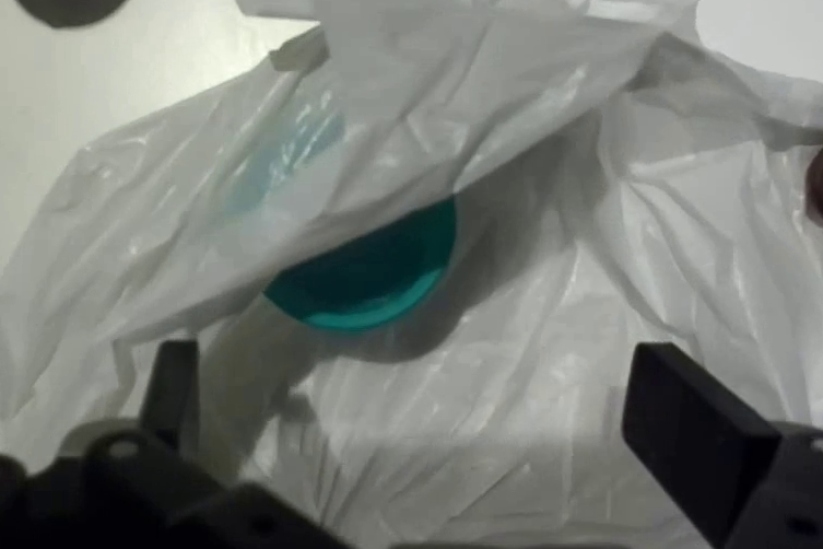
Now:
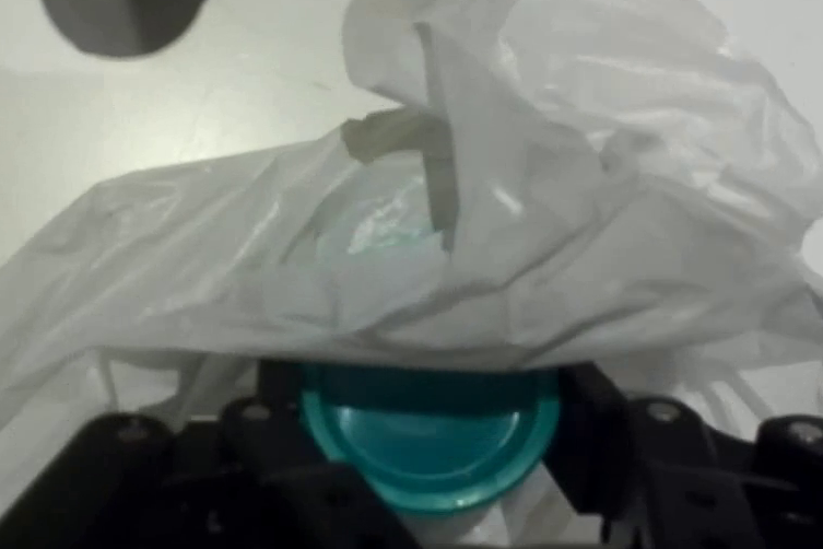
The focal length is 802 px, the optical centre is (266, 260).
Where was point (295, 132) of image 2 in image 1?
[248, 53]
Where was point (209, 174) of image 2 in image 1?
[166, 116]
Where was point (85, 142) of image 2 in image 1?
[75, 106]
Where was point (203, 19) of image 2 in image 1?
out of view
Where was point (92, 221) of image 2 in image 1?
[82, 177]
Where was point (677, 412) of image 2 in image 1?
on the gripper
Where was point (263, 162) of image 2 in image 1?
[208, 95]
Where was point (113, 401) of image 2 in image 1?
[131, 316]
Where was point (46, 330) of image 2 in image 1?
[69, 272]
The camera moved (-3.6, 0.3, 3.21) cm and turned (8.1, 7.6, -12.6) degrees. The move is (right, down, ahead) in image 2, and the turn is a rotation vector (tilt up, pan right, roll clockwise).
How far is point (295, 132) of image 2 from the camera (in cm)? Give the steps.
Same point in image 1: (248, 53)
Lens distortion: small
With the camera's turn undone = (248, 53) rotated by (-8.1, -7.6, 12.6) degrees = (176, 158)
Parallax in x = 176 − 295 = -119 px
Pixels from centre = 176 − 266 = -90 px
Depth = (focal length × move right − pixels from centre × move ahead) / parallax = (802 × (-3.6) − (-90) × 3.21) / (-119) = (-2887.2 − (-288.9)) / (-119) = -2598.3 / (-119) = 21.8 cm
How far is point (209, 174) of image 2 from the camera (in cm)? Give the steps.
Same point in image 1: (166, 116)
Lens distortion: small
With the camera's turn undone = (166, 116) rotated by (-8.1, -7.6, 12.6) degrees = (81, 198)
Parallax in x = 81 − 209 = -128 px
Pixels from centre = 81 − 266 = -185 px
Depth = (focal length × move right − pixels from centre × move ahead) / parallax = (802 × (-3.6) − (-185) × 3.21) / (-128) = (-2887.2 − (-593.85)) / (-128) = -2293.35 / (-128) = 17.9 cm
